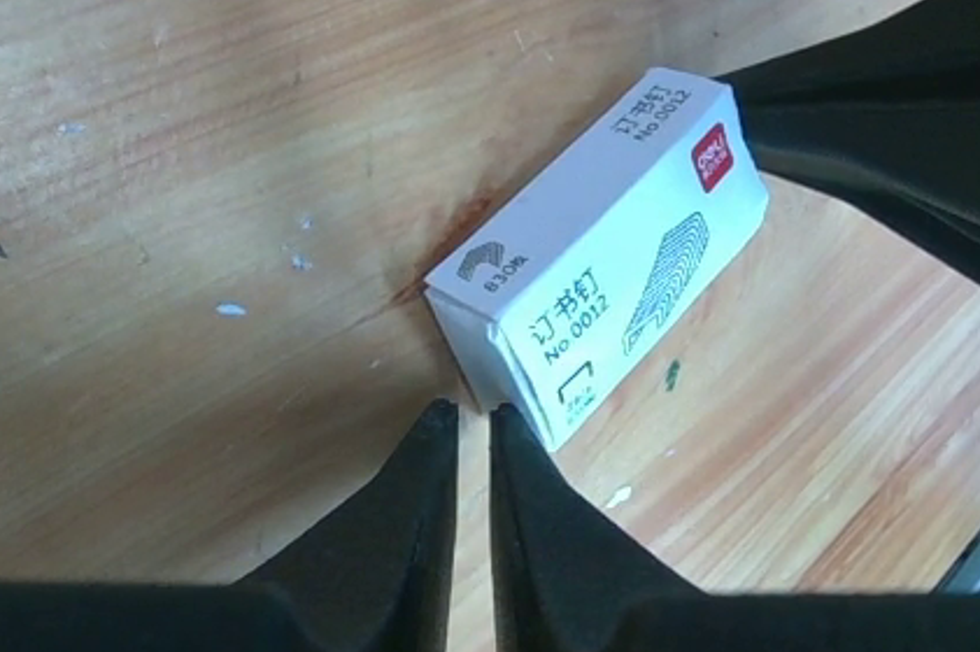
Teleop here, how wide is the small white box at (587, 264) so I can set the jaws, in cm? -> That'd be about 3.0 centimetres.
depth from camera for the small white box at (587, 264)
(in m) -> Its depth is about 0.139 metres.
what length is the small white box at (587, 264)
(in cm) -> Looks like 5.7 centimetres.
